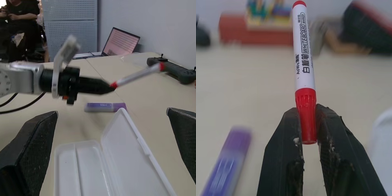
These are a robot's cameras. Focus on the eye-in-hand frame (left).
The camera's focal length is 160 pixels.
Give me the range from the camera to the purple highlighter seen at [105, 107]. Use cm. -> 42.4 cm
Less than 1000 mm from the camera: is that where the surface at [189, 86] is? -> yes
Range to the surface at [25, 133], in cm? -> 6.8 cm
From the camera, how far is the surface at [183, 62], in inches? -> 29.3 in
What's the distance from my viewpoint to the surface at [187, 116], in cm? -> 8.0 cm
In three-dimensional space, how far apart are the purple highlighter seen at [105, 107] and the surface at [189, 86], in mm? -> 352 mm
